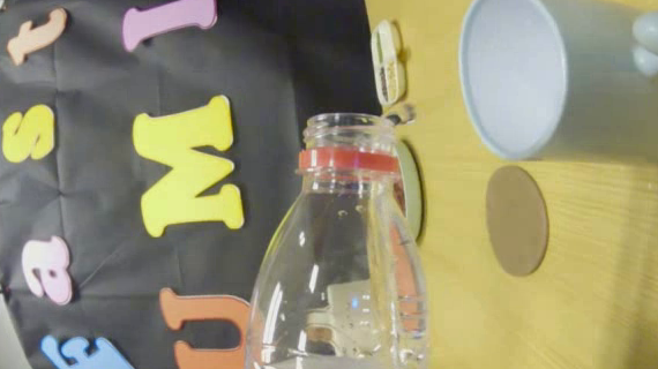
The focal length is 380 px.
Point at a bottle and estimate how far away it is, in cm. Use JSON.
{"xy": [338, 323], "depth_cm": 9.9}
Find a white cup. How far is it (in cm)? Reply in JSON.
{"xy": [589, 84], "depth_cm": 8.2}
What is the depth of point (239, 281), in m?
0.899
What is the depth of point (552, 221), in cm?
22.1
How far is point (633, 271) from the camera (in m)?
0.147
